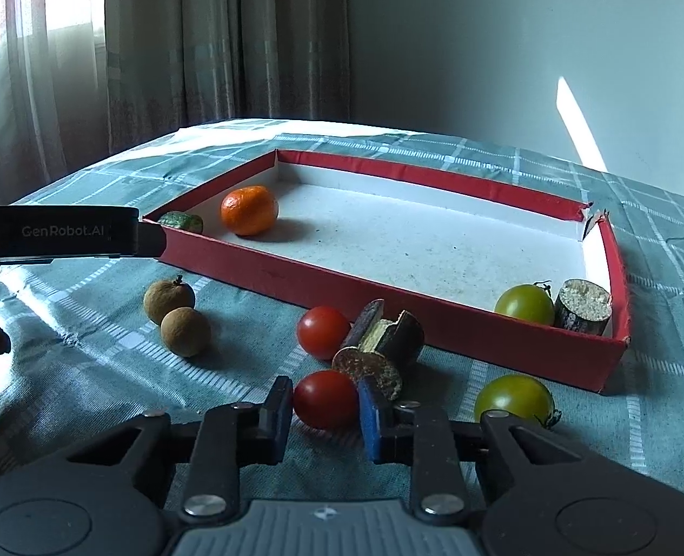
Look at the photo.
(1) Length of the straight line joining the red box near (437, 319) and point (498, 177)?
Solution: Roughly 33.2 cm.
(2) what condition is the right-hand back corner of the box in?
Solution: torn and split
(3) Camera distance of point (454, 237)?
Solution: Roughly 31.1 cm.
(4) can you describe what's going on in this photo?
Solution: a dark gripper is reaching over a table covered with a teal checked cloth, with a small red tomato between its fingertips. around it are other small fruits and cut vegetable pieces, some on the cloth and some in a shallow box with red sides and a white inside. there's a curtain and a plain wall behind the table.
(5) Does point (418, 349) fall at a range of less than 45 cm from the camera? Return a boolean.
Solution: True
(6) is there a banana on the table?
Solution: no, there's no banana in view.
